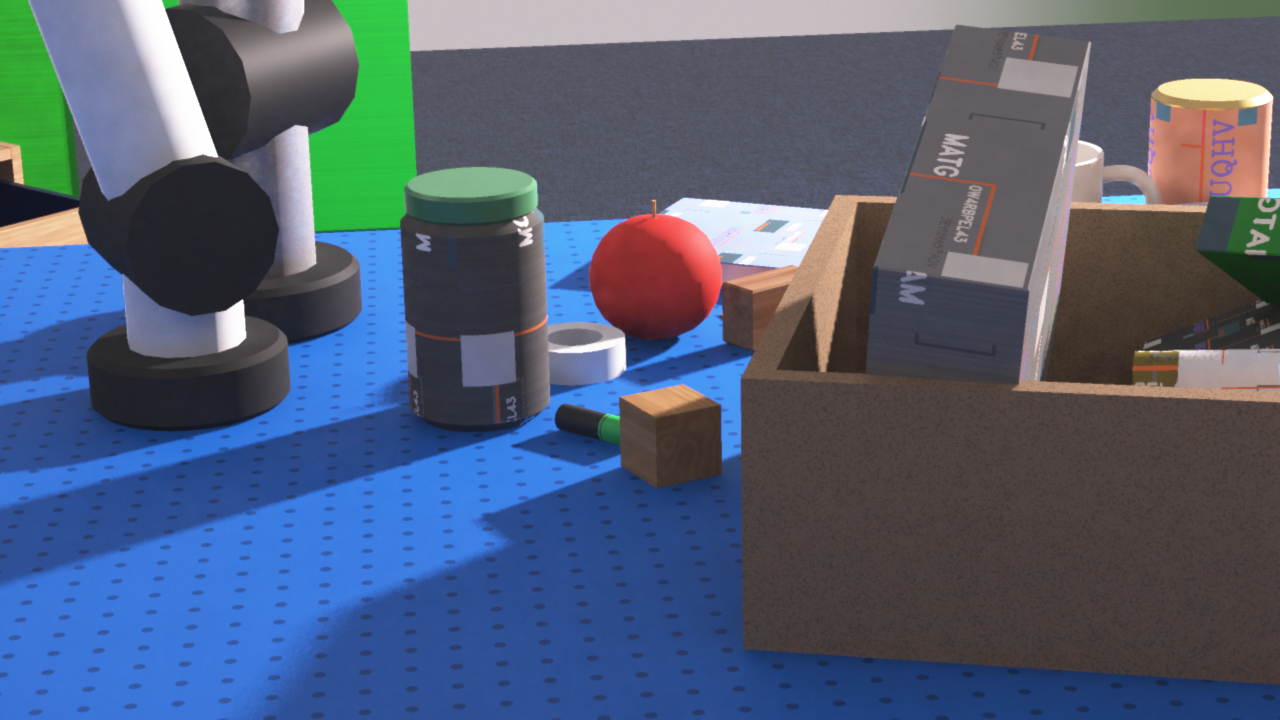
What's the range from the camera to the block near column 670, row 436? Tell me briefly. 4.0 feet.
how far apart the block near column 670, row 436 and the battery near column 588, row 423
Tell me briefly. Roughly 0.3 feet.
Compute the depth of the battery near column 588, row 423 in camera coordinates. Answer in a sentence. That's 4.3 feet.
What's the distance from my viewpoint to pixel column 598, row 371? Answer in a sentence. Pixel column 598, row 371 sits about 4.6 feet away.
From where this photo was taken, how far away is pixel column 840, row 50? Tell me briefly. Approximately 18.5 feet.
